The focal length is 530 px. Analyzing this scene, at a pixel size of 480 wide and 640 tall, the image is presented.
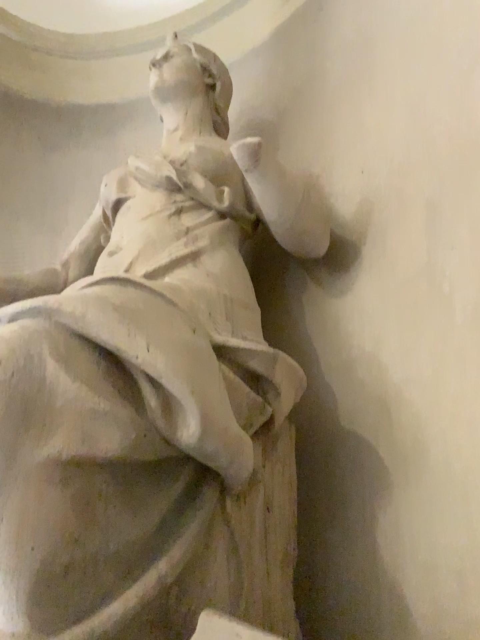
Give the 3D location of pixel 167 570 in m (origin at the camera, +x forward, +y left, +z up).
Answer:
(1.13, 0.16, -0.53)

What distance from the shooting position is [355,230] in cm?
213

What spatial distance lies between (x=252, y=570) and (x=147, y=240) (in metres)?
1.08

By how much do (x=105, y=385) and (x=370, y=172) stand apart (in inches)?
58.3

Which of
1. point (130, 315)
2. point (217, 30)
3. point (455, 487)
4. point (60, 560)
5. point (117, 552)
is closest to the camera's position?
point (60, 560)

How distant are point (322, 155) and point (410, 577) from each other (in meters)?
1.76

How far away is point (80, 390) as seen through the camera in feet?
3.50

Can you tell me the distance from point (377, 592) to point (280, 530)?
35 cm

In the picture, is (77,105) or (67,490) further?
(77,105)

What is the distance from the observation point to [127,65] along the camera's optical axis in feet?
12.3

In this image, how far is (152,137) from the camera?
3.51m

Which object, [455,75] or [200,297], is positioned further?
[455,75]

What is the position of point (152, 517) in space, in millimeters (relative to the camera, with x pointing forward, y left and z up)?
(1172, 194, -437)

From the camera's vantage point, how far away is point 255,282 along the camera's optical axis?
2.48 metres

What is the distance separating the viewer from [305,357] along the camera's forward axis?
2117mm

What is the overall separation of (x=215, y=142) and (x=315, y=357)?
37.2 inches

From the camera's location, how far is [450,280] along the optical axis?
1626 mm

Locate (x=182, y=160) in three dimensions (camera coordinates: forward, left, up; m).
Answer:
(2.05, 0.22, 0.61)

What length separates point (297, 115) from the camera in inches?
107

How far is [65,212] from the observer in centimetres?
327

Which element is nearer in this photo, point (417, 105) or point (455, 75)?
point (455, 75)

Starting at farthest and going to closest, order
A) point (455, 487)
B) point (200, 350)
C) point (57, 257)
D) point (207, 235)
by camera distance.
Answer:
point (57, 257) → point (207, 235) → point (455, 487) → point (200, 350)

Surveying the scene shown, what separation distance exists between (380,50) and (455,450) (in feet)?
5.62
